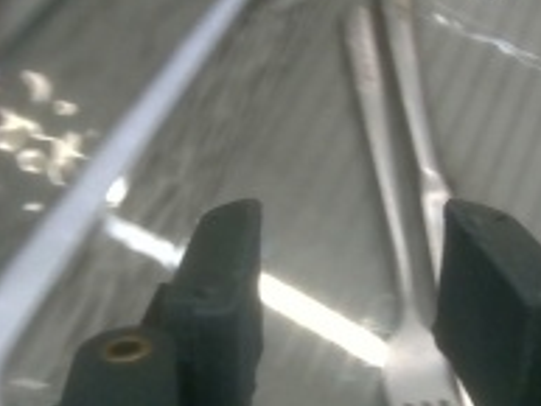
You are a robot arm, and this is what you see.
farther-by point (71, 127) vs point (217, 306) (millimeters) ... 129
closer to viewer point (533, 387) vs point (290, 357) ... point (533, 387)
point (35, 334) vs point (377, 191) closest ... point (35, 334)
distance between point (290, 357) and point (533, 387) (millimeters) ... 139
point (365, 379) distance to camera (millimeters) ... 204
